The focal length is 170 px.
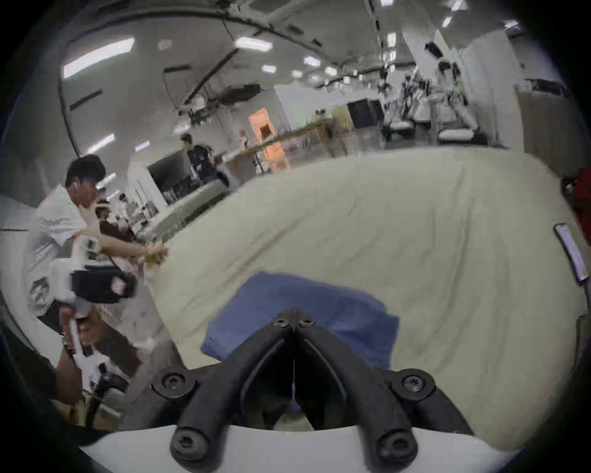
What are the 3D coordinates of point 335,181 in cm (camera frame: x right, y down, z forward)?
(15.5, -21.1, 63.8)

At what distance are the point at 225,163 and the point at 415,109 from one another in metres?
4.53

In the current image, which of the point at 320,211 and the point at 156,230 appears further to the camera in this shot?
the point at 156,230

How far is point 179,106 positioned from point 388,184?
7.22m

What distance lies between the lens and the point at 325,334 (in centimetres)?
8.1

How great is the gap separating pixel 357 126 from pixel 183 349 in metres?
8.62

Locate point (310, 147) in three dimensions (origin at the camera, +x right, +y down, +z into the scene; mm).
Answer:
(559, -3389, 6069)

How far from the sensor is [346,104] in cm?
599.8

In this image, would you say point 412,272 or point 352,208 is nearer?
point 412,272

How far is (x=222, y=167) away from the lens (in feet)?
8.49

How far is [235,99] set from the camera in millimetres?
5321

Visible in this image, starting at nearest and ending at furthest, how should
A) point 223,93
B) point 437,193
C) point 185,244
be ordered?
point 437,193, point 185,244, point 223,93

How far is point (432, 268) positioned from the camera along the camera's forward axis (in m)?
0.20

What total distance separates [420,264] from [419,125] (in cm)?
467.5

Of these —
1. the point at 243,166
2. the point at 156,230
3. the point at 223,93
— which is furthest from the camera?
the point at 223,93

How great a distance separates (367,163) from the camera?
0.70 meters

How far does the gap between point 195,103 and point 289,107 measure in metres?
3.75

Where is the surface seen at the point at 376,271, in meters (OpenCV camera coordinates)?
(0.125, 0.054, 0.247)

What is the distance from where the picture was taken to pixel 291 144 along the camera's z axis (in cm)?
668.9

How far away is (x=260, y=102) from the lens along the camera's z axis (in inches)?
230.60

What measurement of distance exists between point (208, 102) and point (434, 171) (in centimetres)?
823.6

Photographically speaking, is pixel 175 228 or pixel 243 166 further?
pixel 243 166

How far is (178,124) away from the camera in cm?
523.7
